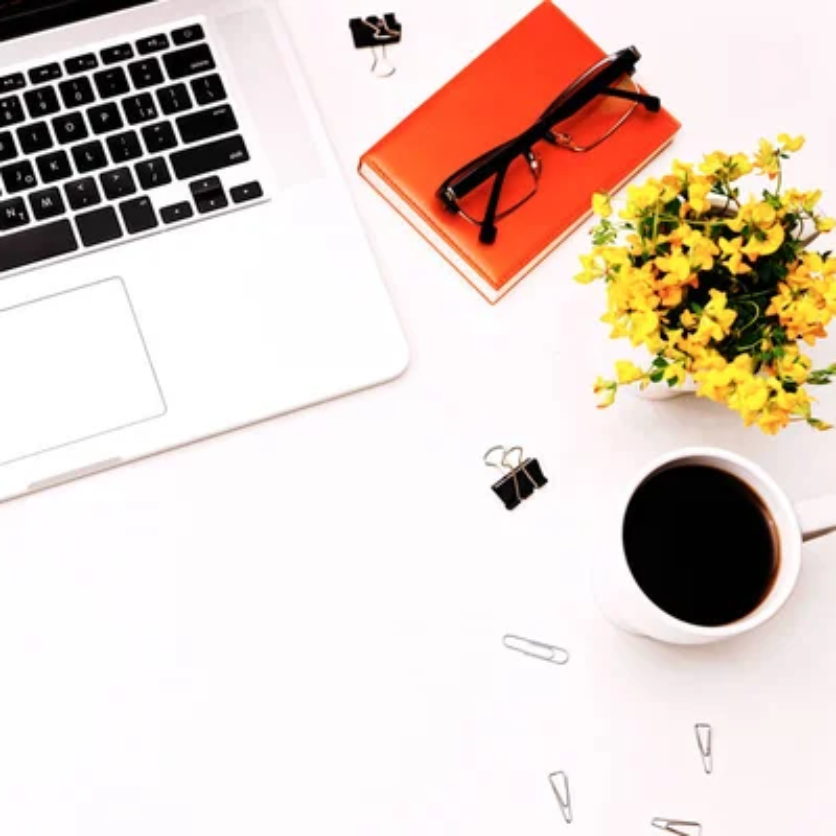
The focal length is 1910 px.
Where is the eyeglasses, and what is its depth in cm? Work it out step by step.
Position in the image: (556, 128)
Opposite edges: (454, 214), (640, 57)
Size in the image = √((640 − 454)² + (214 − 57)²) = 243 px
Actual size ≈ 12.6 cm
Distance from the camera = focal length × actual size ÷ size in the image = 1910 × 12.6 ÷ 243 = 99.0 cm
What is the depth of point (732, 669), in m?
0.948
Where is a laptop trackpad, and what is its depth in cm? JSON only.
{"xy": [42, 375], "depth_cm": 95.1}
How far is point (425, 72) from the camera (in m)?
1.014
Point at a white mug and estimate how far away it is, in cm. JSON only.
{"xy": [788, 563], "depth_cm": 87.5}
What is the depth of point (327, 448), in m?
0.963
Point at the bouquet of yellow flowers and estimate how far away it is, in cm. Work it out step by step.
Position in the image: (722, 285)
Opposite edges: (663, 176), (818, 429)
Size in the image = √((818 − 663)² + (429 − 176)²) = 297 px
Actual size ≈ 13.5 cm
Distance from the camera = focal length × actual size ÷ size in the image = 1910 × 13.5 ÷ 297 = 86.8 cm
